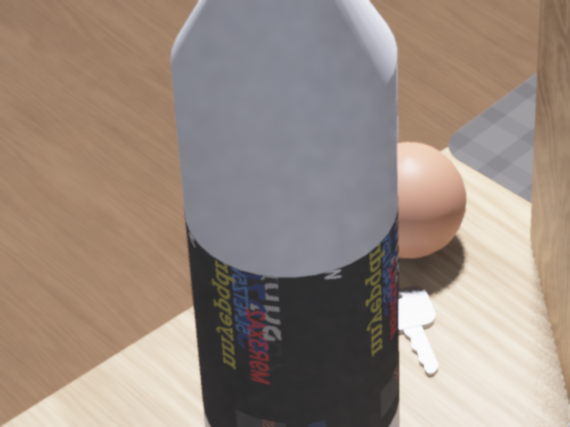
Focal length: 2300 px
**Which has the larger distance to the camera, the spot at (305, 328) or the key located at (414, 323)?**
The key located at (414, 323)

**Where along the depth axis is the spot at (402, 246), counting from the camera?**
About 1115 mm

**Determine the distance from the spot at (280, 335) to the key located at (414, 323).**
About 180 mm

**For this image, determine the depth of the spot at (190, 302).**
About 2119 mm

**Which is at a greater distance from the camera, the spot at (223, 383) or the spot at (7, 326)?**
The spot at (7, 326)

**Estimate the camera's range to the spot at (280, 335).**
About 936 mm

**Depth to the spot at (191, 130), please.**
About 886 mm

